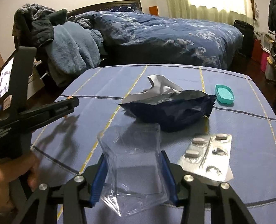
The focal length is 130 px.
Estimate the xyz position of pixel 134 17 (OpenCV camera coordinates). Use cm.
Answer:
(-1.4, -63.1, 68.0)

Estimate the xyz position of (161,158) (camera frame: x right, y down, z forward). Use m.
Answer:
(0.021, 0.040, 0.105)

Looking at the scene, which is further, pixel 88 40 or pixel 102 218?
pixel 88 40

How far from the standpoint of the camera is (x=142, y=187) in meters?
0.12

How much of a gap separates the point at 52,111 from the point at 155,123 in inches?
5.29

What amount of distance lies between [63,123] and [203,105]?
10.16 inches

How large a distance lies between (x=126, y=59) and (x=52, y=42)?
405 millimetres

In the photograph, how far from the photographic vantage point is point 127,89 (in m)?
0.28

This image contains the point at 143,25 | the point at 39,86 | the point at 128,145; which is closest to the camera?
the point at 128,145

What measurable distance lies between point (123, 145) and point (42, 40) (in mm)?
612

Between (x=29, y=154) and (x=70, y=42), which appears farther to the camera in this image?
(x=70, y=42)

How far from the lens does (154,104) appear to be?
0.495ft

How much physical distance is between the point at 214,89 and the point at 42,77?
177.1 centimetres

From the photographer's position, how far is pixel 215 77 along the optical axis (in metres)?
0.28

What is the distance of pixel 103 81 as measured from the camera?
330 millimetres

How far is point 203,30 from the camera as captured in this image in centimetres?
44.5

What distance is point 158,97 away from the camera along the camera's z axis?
0.16m

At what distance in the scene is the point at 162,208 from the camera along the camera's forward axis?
0.351ft

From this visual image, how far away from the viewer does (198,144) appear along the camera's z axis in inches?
5.69

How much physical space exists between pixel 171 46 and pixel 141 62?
0.596 feet

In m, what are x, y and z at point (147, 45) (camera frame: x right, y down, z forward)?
(0.043, -0.297, 0.507)

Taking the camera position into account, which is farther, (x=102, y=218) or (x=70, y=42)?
(x=70, y=42)

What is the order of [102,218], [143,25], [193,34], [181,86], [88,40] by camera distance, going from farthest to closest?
[143,25], [88,40], [193,34], [181,86], [102,218]
